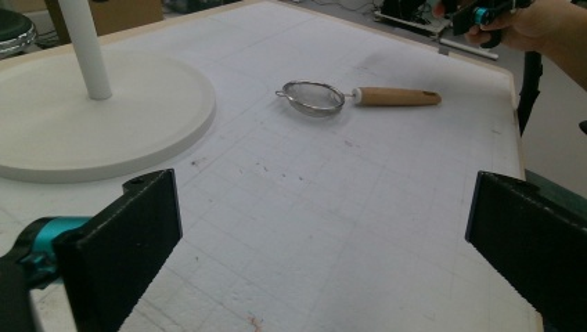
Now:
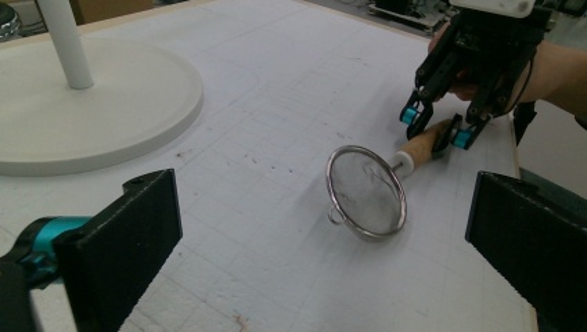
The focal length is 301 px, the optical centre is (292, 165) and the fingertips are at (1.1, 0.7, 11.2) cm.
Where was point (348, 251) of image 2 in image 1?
[356, 257]
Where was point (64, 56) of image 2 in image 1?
[86, 67]
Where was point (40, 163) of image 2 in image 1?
[65, 171]
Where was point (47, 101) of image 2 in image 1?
[69, 112]
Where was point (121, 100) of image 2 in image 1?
[138, 110]
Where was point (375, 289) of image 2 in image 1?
[383, 294]
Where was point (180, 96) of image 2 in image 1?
[194, 105]
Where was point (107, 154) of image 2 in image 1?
[126, 162]
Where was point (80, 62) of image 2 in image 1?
[101, 74]
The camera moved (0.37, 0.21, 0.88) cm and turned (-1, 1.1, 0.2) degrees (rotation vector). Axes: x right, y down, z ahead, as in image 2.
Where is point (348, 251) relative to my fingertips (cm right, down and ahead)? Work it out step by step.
Same point in image 1: (356, 257)
Lens distortion: small
Corrected for the turn = (356, 257) rotated by (1, -1.1, -0.2) degrees = (350, 251)
Parallax in x = 350 - 348 = 2 px, too small to triangulate
Depth by eye ≈ 19.2 cm
Right of the camera = (x - centre x) × depth / focal length = (348 - 292) × 19.2 / 301 = 3.6 cm
Down from the camera = (y - centre y) × depth / focal length = (251 - 165) × 19.2 / 301 = 5.5 cm
Offset = (right, down, depth) - fingertips = (3.6, 5.5, 19.2) - (1.1, 0.7, 11.2) = (2.5, 4.8, 8.0) cm
Between the fingers? no
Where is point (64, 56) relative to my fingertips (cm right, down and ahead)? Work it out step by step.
Same point in image 1: (86, 67)
Lens distortion: small
Corrected for the turn = (86, 67) rotated by (1, -1.1, -0.2) degrees = (76, 61)
Parallax in x = 76 - 64 = 12 px
Pixels from centre = 76 - 292 = -216 px
Depth = (focal length × move right - pixels from centre × move ahead) / parallax = (301 × 0.37 - (-216) × 0.88) / 12 = (111.37 - (-190.08)) / 12 = 301.45 / 12 = 25.1 cm
Right of the camera ≈ -19.3 cm
Down from the camera ≈ -9.2 cm
Offset = (right, down, depth) - fingertips = (-19.3, -9.2, 25.1) - (1.1, 0.7, 11.2) = (-20.4, -9.9, 13.9) cm
Between the fingers? no
